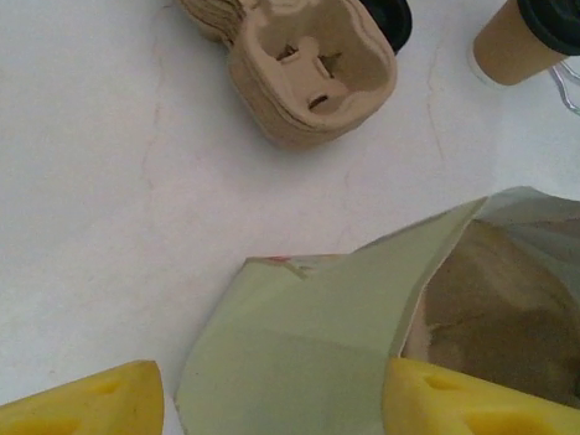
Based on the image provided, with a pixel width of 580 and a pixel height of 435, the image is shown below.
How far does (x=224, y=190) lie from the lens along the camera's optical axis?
0.380 m

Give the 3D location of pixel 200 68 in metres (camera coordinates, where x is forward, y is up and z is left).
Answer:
(0.400, 0.124, 0.075)

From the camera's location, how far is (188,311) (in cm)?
34.8

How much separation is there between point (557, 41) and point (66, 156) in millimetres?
409

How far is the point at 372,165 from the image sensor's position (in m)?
0.432

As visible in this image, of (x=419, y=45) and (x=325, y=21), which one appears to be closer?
(x=325, y=21)

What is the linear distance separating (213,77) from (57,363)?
0.813 feet

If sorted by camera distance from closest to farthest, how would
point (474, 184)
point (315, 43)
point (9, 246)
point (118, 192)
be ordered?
point (9, 246) → point (118, 192) → point (315, 43) → point (474, 184)

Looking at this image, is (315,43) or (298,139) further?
(315,43)

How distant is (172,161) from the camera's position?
0.372 m

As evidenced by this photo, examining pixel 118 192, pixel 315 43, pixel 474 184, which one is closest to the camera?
pixel 118 192

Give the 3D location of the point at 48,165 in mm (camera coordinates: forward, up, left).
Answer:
(340, 37, 174)

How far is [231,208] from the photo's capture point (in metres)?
0.378

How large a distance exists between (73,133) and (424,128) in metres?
0.308

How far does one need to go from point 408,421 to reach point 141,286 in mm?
289

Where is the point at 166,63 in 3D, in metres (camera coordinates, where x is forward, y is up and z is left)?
(0.391, 0.126, 0.101)

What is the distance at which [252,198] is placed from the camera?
38.6 centimetres

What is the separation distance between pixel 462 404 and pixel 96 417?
5.4cm

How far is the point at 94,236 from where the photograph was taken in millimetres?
339

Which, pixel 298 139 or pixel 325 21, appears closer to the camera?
pixel 298 139

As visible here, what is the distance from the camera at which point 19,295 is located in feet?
1.027

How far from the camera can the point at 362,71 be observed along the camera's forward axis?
1.230 feet

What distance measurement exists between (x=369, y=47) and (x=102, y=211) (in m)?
0.230
